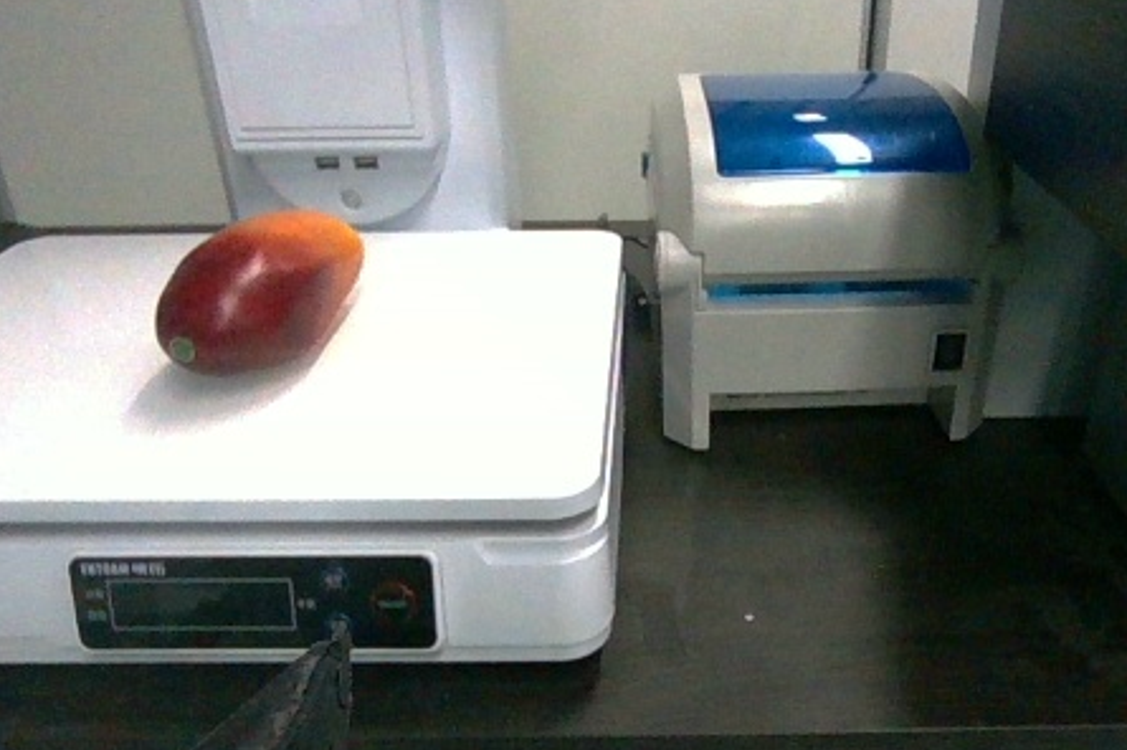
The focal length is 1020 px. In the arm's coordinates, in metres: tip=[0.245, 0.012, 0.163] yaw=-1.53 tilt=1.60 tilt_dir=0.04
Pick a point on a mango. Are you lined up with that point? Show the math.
Mango: at (257, 290)
Where the gripper would land if lowered vertically: below the image
Offset right in the image ≈ -0.175 m
Offset up in the image ≈ 0.305 m
Image right, in the arm's axes = (cos(yaw), sin(yaw)) = (cos(-1.53), sin(-1.53)) = (0.041, -0.999)
Image up, in the arm's axes = (-sin(yaw), cos(yaw)) = (0.999, 0.041)
Move = offset right × image right + offset up × image up = -0.175 × (0.041, -0.999) + 0.305 × (0.999, 0.041) = (0.298, 0.187) m
Goal = tip + move = (0.245, 0.012) + (0.298, 0.187) = (0.543, 0.199) m
Length of the move = √(0.298² + 0.187²) = 0.352 m
Lined up (within 0.02 m)? 0.352 ≥ 0.02, so no
